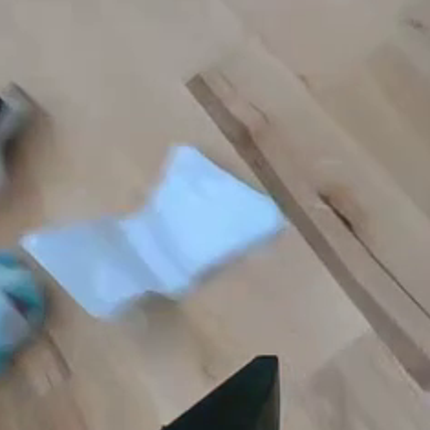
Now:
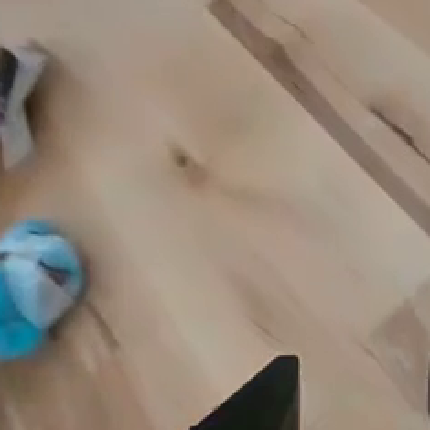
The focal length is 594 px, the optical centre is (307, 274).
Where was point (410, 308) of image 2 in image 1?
[335, 365]
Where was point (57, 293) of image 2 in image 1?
[19, 322]
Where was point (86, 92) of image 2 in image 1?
[63, 138]
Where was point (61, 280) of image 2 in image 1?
[24, 310]
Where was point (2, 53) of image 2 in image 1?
out of view
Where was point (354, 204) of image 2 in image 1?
[297, 272]
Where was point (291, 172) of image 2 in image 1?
[246, 239]
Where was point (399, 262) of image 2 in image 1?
[331, 327]
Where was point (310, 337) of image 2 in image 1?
hidden
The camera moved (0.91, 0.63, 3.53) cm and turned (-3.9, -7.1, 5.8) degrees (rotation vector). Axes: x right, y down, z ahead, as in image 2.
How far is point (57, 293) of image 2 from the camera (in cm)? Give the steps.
Match in image 1: (19, 322)
Lens distortion: small
Without the rotation = (19, 322) rotated by (3.9, 7.1, -5.8) degrees = (110, 304)
Parallax in x = 110 - 57 = 53 px
Pixels from centre = 110 - 307 = -197 px
Depth = (focal length * move right - pixels from centre * move ahead) / parallax = (594 * 0.91 - (-197) * 3.53) / 53 = (540.54 - (-695.41)) / 53 = 1235.95 / 53 = 23.3 cm
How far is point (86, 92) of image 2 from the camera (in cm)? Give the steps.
Match in image 1: (63, 138)
Lens distortion: small
Without the rotation = (63, 138) rotated by (3.9, 7.1, -5.8) degrees = (128, 123)
Parallax in x = 128 - 86 = 42 px
Pixels from centre = 128 - 307 = -179 px
Depth = (focal length * move right - pixels from centre * move ahead) / parallax = (594 * 0.91 - (-179) * 3.53) / 42 = (540.54 - (-631.87)) / 42 = 1172.41 / 42 = 27.9 cm
